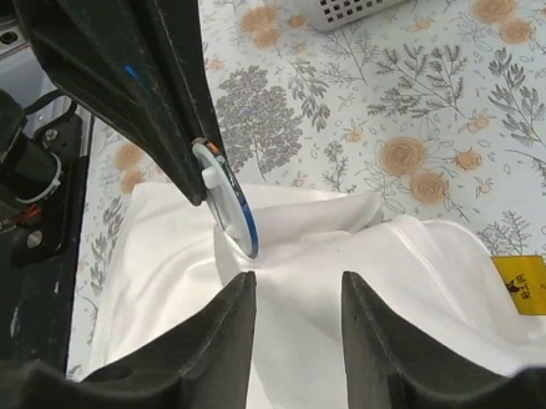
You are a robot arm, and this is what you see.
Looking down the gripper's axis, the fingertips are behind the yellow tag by seventy-five millimetres.
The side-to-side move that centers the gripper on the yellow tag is one hundred twenty-seven millimetres to the right.
